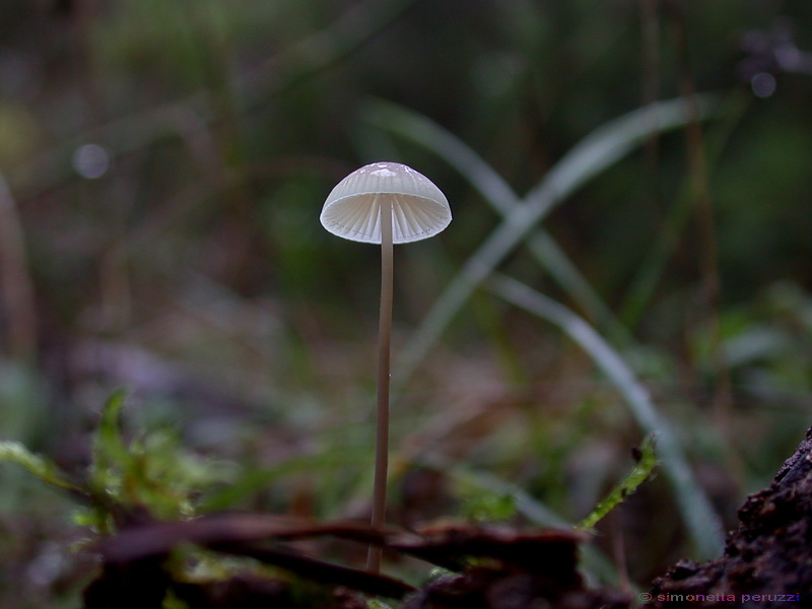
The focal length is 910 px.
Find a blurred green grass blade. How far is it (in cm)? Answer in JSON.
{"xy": [544, 202], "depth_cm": 21.3}
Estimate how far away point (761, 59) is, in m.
0.181
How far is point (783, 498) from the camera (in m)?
0.099
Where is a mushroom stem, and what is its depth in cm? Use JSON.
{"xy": [382, 383], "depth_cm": 11.7}
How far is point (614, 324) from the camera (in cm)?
21.0
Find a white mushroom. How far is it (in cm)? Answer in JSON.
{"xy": [384, 222], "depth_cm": 12.6}
